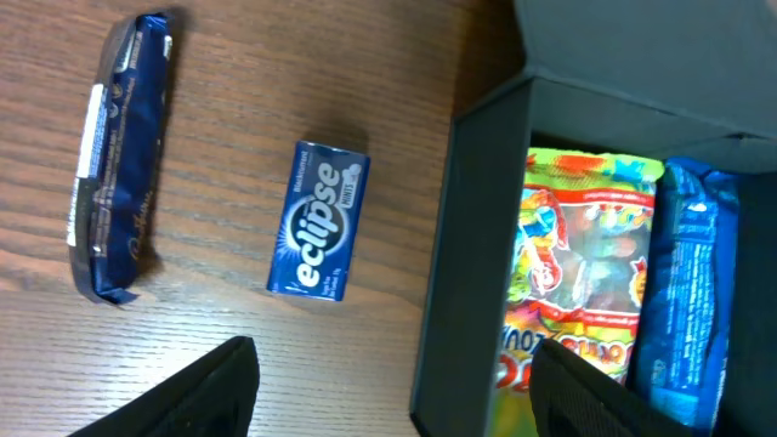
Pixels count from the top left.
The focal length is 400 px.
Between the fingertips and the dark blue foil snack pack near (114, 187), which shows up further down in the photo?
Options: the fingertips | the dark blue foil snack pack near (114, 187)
the fingertips

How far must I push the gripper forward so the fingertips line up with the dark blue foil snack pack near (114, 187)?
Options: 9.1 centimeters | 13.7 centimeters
9.1 centimeters

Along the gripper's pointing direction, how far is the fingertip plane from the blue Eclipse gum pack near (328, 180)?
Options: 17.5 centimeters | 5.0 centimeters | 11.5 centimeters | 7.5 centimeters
11.5 centimeters

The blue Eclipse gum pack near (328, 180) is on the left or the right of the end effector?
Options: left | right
left

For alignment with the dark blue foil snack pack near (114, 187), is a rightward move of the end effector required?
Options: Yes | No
No

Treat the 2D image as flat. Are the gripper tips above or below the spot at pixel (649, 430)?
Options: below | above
above

